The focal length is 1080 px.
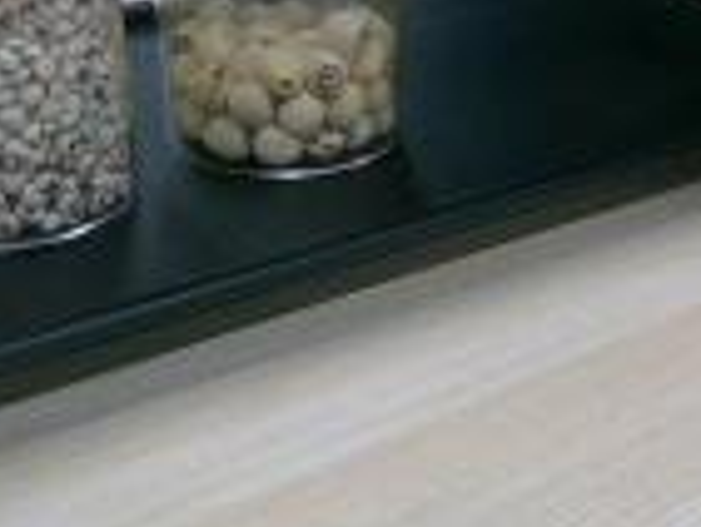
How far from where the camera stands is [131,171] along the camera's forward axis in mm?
275

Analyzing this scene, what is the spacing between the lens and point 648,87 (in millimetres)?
365

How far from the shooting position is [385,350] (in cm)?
23.9

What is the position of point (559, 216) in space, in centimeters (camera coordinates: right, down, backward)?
(5.6, -1.2, -29.3)

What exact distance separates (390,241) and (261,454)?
68mm

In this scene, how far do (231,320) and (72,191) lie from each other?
4.9 cm

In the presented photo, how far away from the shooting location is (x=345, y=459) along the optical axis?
0.20 m

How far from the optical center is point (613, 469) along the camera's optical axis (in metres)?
0.20

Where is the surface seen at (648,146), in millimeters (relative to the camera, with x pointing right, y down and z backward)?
(88, -34, -321)

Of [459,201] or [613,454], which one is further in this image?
[459,201]

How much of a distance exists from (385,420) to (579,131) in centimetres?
14.7

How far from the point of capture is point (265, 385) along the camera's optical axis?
8.91 inches

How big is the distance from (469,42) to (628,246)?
141 mm

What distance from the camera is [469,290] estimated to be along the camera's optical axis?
0.26 meters

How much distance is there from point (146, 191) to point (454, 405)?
110 millimetres

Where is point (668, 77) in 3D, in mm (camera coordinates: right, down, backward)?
(109, -63, -372)

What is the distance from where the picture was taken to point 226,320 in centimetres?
24.2

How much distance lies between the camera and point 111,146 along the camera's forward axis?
0.856 ft

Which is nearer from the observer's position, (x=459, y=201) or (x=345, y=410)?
(x=345, y=410)

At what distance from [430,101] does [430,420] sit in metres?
0.16
